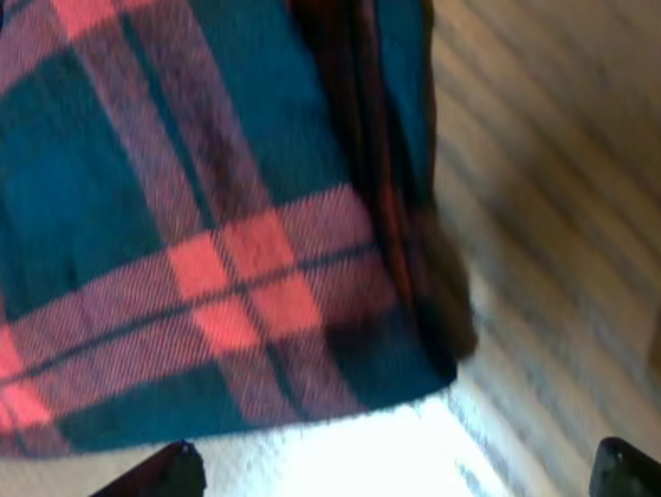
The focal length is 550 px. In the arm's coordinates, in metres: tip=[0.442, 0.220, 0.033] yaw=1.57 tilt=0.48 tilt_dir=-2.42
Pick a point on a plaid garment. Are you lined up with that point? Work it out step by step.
Plaid garment: at (140, 138)
Going straight down, the gripper lands at: (434, 399)
Offset right in the picture ~ -0.062 m
Offset up in the picture ~ 0.061 m
Picture right, in the arm's axes = (cos(yaw), sin(yaw)) = (cos(1.57), sin(1.57)) = (0.001, 1.000)
Picture up, in the arm's axes = (-sin(yaw), cos(yaw)) = (-1.000, 0.001)
Move = offset right * picture right + offset up * picture up = -0.062 * (0.001, 1.000) + 0.061 * (-1.000, 0.001) = (-0.061, -0.062) m
Goal = tip + move = (0.442, 0.220) + (-0.061, -0.062) = (0.381, 0.158) m
Distance to move = sqrt((-0.061)**2 + (-0.062)**2) = 0.087 m
Lined up (within 0.02 m)? 0.087 >= 0.02, so no
